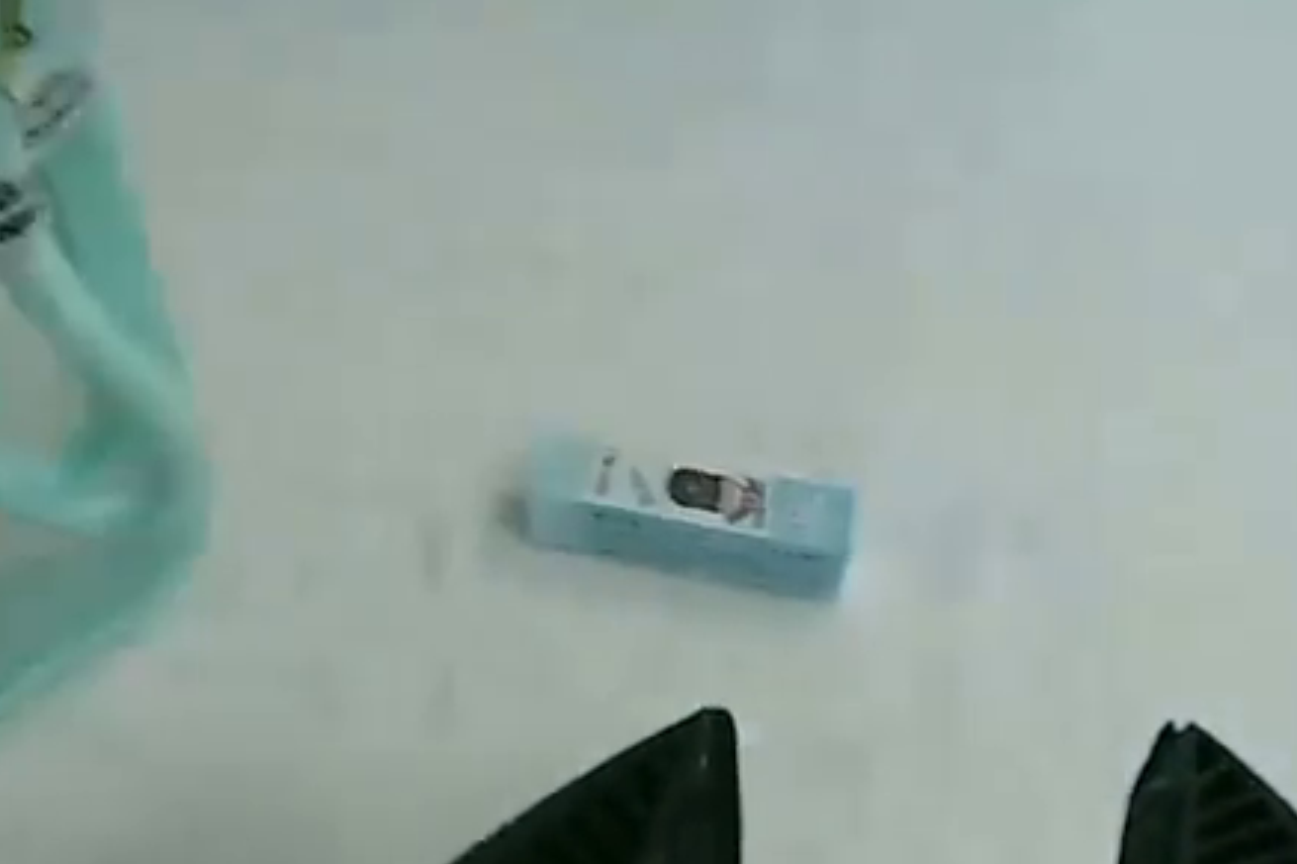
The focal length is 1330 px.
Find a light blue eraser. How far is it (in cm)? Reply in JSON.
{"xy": [767, 532], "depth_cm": 25.9}
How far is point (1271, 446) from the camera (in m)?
0.317
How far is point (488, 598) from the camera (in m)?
0.253
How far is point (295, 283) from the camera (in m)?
0.289
